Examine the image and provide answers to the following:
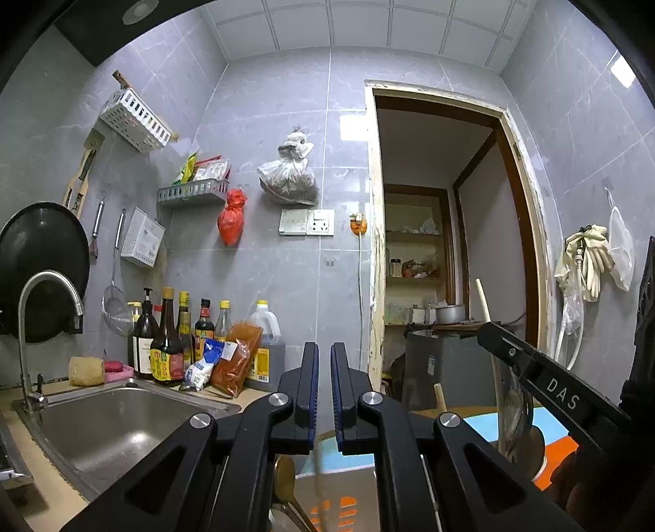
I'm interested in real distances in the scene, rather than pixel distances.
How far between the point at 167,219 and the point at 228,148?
0.37m

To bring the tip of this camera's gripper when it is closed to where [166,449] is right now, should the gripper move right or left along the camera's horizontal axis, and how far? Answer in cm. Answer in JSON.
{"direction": "left", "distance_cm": 4.5}

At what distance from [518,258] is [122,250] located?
5.732 ft

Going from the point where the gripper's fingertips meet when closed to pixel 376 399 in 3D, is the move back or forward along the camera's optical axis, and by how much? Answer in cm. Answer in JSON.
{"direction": "back", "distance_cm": 5.4}

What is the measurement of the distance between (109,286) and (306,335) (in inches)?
24.67

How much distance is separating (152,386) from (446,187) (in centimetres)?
245.4

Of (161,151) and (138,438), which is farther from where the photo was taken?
(161,151)

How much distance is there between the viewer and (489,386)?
1016mm

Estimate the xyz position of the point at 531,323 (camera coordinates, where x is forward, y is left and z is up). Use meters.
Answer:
(0.776, -0.864, -0.159)

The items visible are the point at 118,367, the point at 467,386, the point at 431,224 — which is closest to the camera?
the point at 118,367

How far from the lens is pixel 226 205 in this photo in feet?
2.67

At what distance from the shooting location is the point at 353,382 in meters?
0.09

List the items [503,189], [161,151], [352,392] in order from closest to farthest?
[352,392], [161,151], [503,189]

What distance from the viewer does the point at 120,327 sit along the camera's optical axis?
1.820 ft

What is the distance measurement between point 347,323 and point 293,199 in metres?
0.41

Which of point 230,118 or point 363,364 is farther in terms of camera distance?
point 230,118

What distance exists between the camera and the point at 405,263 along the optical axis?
82.23 inches

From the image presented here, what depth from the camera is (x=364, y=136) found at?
0.81m

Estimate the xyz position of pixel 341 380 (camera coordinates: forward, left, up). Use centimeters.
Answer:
(9.0, -0.7, -3.6)

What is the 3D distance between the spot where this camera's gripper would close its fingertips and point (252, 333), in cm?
56.2

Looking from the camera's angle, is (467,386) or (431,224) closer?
(467,386)

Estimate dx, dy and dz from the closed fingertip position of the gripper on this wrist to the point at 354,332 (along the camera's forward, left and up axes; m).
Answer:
(0.608, -0.092, -0.106)

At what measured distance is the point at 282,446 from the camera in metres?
0.07

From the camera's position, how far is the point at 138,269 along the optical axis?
672 mm

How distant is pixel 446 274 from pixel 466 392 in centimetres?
117.6

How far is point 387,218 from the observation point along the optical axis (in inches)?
85.54

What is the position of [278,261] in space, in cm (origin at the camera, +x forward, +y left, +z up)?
(77.7, 13.8, 7.6)
